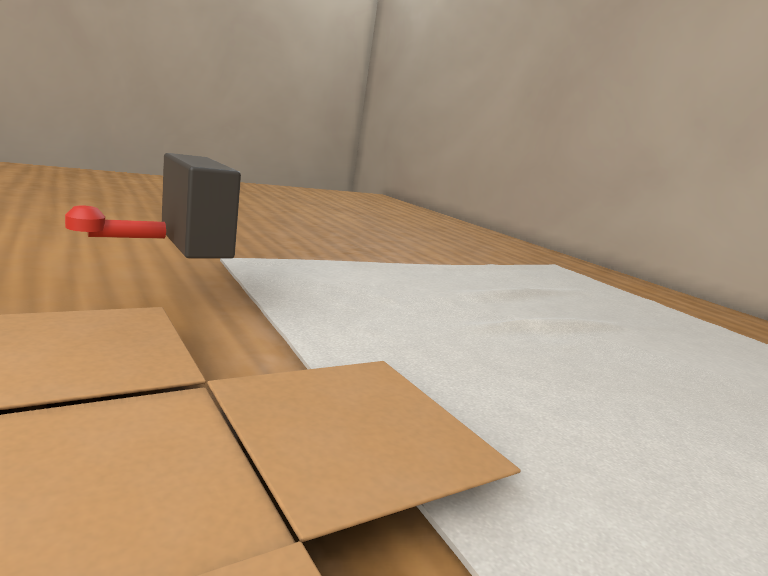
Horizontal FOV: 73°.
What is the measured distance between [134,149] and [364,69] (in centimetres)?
89.4

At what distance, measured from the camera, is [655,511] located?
34.0cm

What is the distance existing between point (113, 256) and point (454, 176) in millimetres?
1134

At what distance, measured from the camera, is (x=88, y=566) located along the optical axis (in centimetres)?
21.2

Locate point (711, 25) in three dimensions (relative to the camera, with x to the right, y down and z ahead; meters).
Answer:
(0.632, -0.507, 1.000)

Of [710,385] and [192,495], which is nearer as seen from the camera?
[192,495]

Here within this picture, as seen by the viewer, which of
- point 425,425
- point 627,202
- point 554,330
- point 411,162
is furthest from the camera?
point 411,162

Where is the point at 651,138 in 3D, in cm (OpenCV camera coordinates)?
(57.0, -31.8, 110.3)

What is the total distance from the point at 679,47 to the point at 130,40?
1480 millimetres

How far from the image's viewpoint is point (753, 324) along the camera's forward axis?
0.89 m

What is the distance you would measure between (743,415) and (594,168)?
0.83m

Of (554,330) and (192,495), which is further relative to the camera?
(554,330)

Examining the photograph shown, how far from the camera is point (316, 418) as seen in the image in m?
0.34

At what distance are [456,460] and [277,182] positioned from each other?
176.9cm

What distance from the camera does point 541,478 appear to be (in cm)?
35.5

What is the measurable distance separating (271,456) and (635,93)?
1159 millimetres

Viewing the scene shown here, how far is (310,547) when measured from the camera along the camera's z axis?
0.888ft

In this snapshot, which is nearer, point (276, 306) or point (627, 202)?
point (276, 306)

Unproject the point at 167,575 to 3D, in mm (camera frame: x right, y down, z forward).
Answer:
(-89, 119, 214)

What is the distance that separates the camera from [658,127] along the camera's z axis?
1.09 meters

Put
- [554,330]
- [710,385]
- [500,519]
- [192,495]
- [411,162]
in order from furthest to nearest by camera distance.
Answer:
[411,162]
[554,330]
[710,385]
[500,519]
[192,495]

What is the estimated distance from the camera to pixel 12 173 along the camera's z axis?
117.0 centimetres

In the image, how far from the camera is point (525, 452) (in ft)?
1.26
